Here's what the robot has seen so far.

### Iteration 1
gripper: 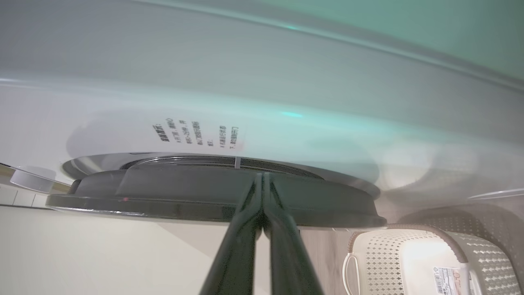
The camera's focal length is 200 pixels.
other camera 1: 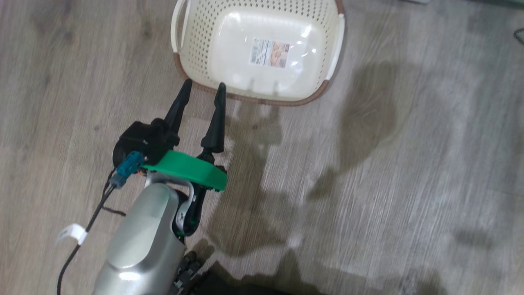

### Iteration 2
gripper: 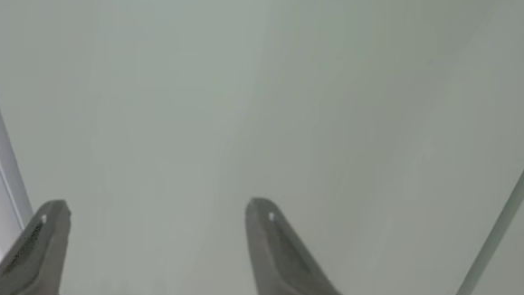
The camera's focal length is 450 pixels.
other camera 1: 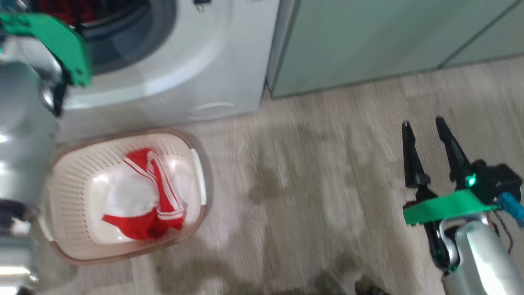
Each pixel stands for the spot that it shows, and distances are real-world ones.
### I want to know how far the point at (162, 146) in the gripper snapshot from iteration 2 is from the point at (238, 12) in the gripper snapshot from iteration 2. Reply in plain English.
Just about 112 millimeters.

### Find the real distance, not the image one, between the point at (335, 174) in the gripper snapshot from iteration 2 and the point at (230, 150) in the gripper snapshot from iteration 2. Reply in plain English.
About 94 millimeters apart.

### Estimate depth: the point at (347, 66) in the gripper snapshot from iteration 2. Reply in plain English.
About 336 millimeters.

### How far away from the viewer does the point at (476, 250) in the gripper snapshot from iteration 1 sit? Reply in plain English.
297 millimeters from the camera.

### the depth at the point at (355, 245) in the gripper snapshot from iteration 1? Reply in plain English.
Close to 552 millimeters.

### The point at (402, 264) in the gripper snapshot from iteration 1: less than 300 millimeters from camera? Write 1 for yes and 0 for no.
0

